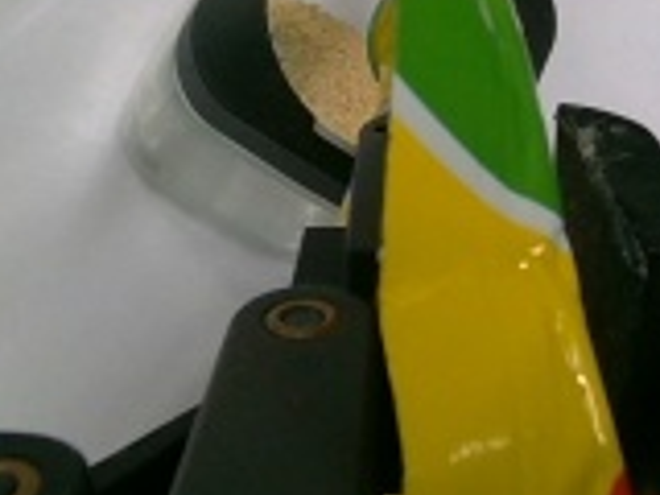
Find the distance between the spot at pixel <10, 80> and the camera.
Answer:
Maybe 23.8 centimetres.
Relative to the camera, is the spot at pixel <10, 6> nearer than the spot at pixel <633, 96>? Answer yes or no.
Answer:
yes
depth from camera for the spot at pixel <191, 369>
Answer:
That's 24.9 centimetres.
